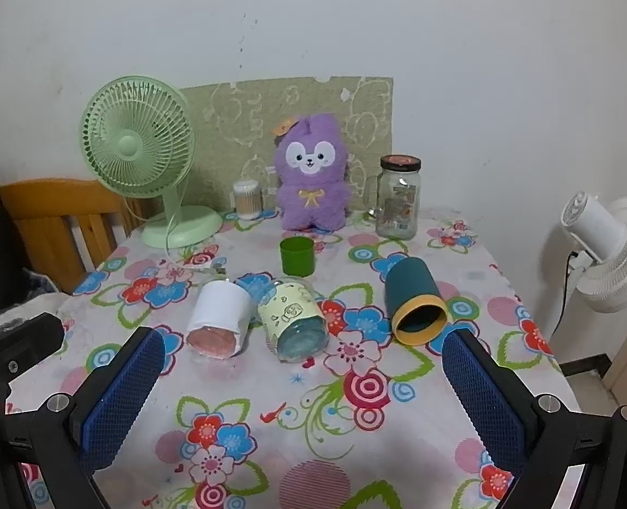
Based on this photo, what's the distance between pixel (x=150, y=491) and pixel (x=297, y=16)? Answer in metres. roughly 0.753 m
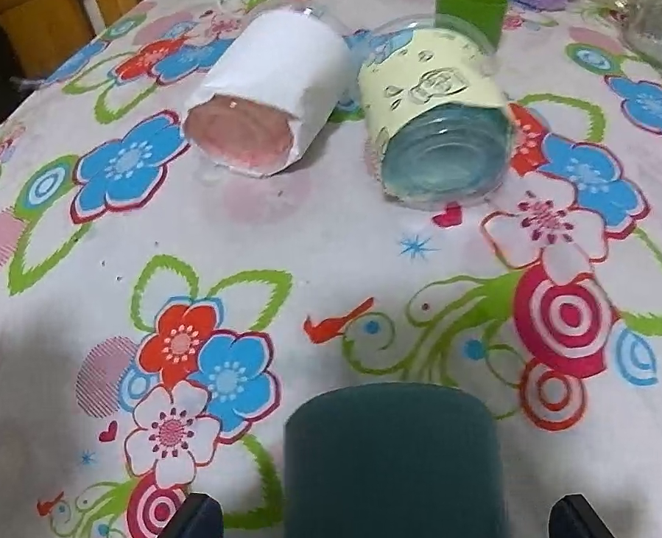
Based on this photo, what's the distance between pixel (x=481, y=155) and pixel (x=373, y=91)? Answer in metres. roughly 0.056 m
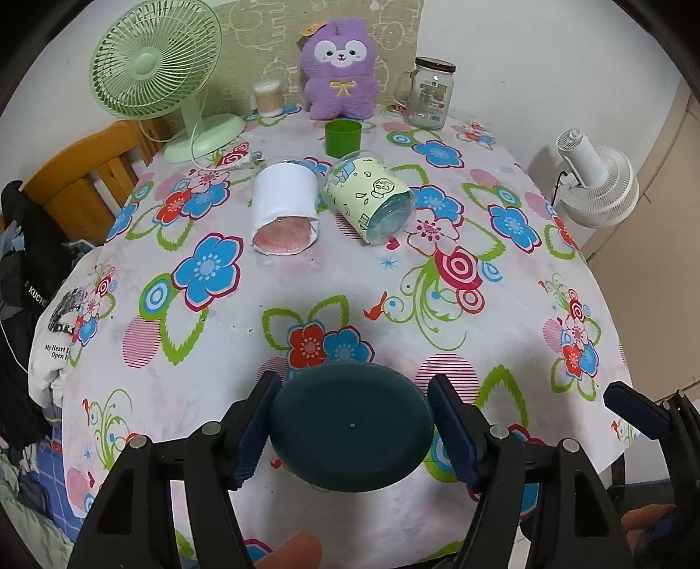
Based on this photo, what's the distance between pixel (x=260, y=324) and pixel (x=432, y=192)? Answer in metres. roughly 0.263 m
